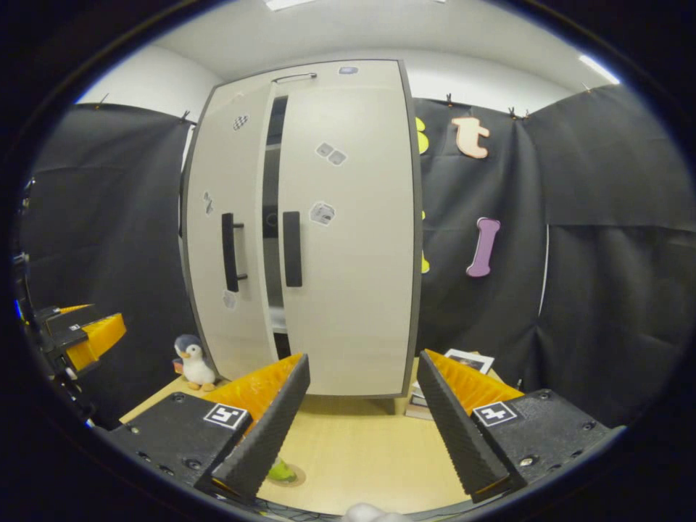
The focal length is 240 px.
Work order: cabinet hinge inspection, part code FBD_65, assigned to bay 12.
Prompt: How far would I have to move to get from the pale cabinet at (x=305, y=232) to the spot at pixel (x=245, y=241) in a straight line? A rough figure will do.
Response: Estimated: 4 inches.

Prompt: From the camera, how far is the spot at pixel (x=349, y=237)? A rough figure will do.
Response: Roughly 16 inches.

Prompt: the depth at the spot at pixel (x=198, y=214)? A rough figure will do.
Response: Looks like 16 inches.

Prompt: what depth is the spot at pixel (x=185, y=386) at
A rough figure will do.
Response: The camera is 21 inches from the spot at pixel (x=185, y=386).

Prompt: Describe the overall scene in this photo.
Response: A pale two-door cabinet with dark handles and a few stickers stands on a light wooden surface, with one door slightly ajar. Black curtains hang around it, with colorful letter shapes on the right, and a penguin plush sits to the left. Black and orange gripper fingers reach in from the bottom, and part of another gripper shows at the left edge.

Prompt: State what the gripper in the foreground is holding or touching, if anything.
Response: The gripper's fingers are open and it isn't holding anything.

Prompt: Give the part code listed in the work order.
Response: FBD_65

